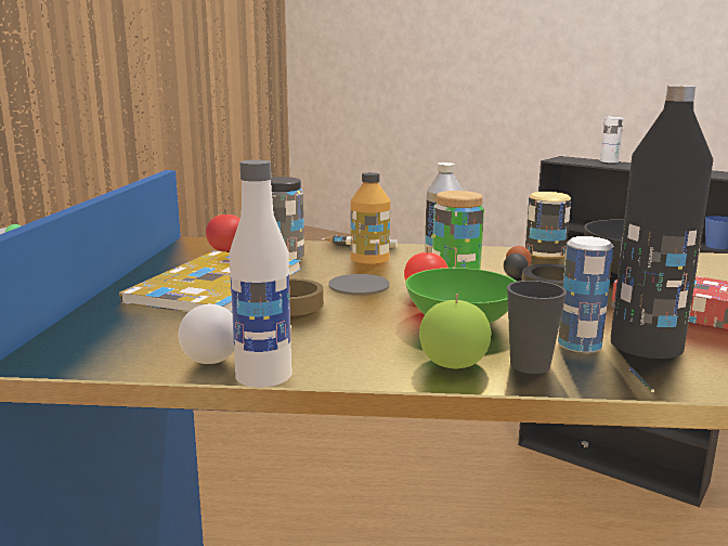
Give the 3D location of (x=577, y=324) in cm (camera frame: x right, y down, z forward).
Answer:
(25.2, 6.1, 79.2)

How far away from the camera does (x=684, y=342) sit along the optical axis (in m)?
0.800

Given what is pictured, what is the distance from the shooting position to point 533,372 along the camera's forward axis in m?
0.751

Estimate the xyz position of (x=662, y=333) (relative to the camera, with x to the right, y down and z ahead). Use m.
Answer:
(0.350, 0.071, 0.781)

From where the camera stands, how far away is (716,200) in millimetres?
1894

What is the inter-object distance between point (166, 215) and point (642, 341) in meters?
0.869

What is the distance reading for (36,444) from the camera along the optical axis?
879 mm

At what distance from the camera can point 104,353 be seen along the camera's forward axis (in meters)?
0.807

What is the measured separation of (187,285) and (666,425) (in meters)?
0.661

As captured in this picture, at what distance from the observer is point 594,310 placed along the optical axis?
0.783 metres

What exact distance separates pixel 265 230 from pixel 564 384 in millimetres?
357

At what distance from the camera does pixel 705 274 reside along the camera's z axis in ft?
3.678

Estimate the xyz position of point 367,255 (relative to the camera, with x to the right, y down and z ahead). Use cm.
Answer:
(0.7, -3.1, 116.8)

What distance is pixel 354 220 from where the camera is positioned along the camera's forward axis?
1.163 m

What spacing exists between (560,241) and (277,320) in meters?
0.665

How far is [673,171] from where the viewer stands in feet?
2.392

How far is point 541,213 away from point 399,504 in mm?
1152

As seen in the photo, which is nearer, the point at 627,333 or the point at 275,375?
the point at 275,375

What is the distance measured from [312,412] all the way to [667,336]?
42.1cm
